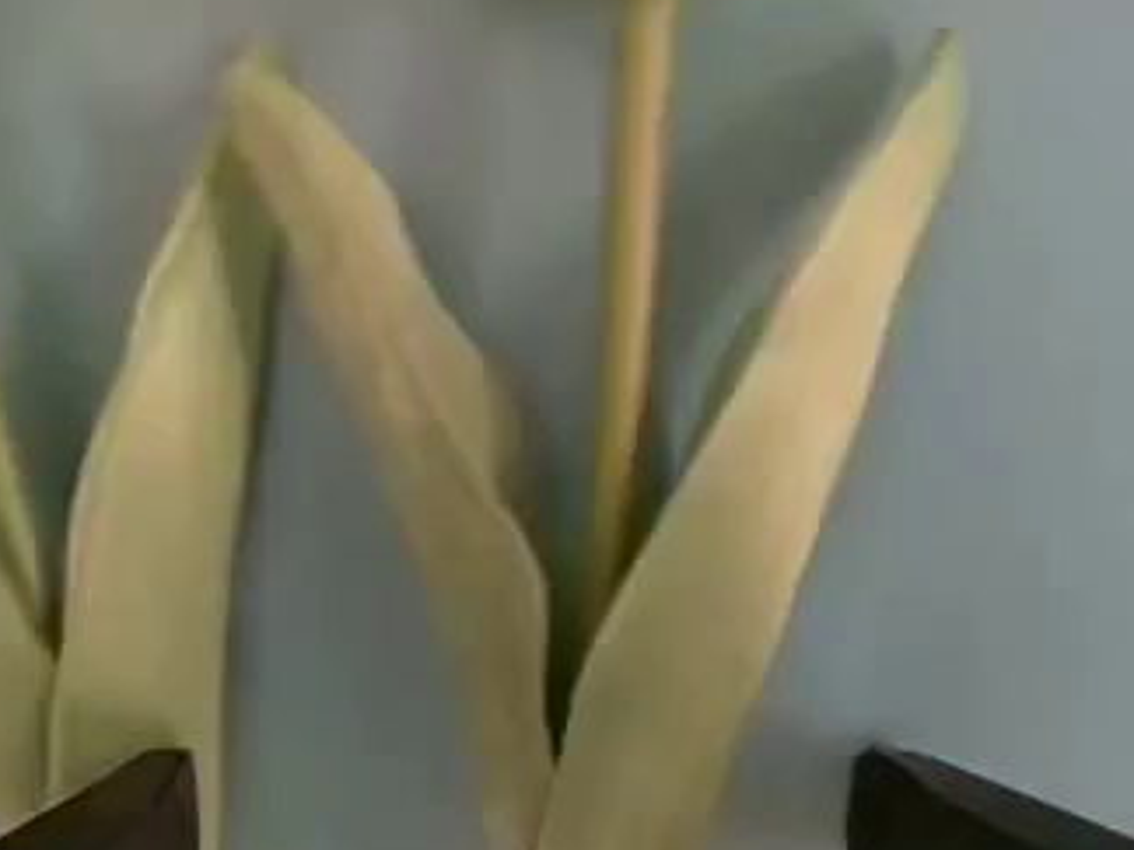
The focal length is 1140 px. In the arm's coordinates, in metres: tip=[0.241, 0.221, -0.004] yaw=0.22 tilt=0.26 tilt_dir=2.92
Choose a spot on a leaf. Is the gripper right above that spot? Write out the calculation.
Leaf: pixel (694, 620)
Where the gripper would land: (560, 793)
Offset right in the picture ~ 0.012 m
Offset up in the picture ~ 0.018 m
Picture right, in the arm's axes = (cos(yaw), sin(yaw)) = (cos(0.22), sin(0.22)) = (0.976, 0.218)
Picture up, in the arm's axes = (-sin(yaw), cos(yaw)) = (-0.218, 0.976)
Move = offset right * picture right + offset up * picture up = 0.012 * (0.976, 0.218) + 0.018 * (-0.218, 0.976) = (0.008, 0.020) m
New position = tip + move = (0.241, 0.221) + (0.008, 0.020) = (0.249, 0.241) m
Length of the move = sqrt(0.008**2 + 0.020**2) = 0.022 m
Lined up (within 0.02 m)? 0.022 >= 0.02, so no
